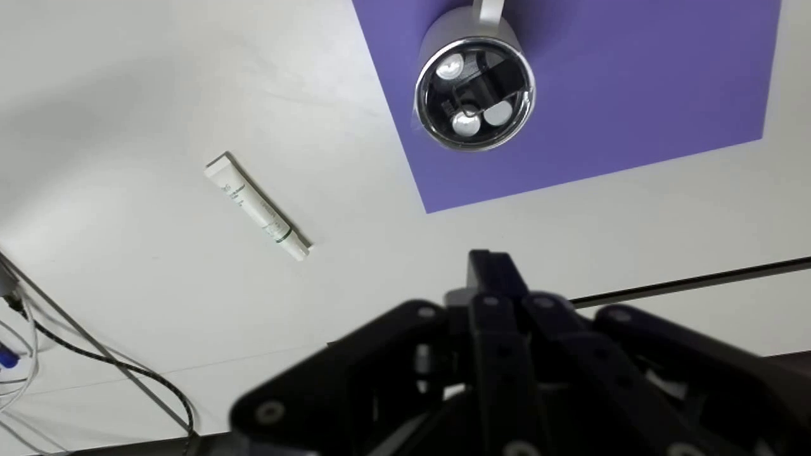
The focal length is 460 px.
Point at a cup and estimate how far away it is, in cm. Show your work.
Location: (474, 90)
Edge pixels: (414, 102), (525, 57)
Span in pixels = sqrt((525 - 414)^2 + (102 - 57)^2) = 120 px
Real span: about 8.1 cm
Distance from the camera = focal length * real span / span in pixels = 460 * 8.1 / 120 = 31.1 cm
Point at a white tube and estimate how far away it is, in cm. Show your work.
Location: (223, 173)
Edge pixels: (213, 161), (301, 260)
Span in pixels = sqrt((301 - 213)^2 + (260 - 161)^2) = 132 px
Real span: about 14.3 cm
Distance from the camera = focal length * real span / span in pixels = 460 * 14.3 / 132 = 49.8 cm
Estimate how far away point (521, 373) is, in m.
0.09
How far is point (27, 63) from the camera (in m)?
0.43
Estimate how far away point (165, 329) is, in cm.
65.6
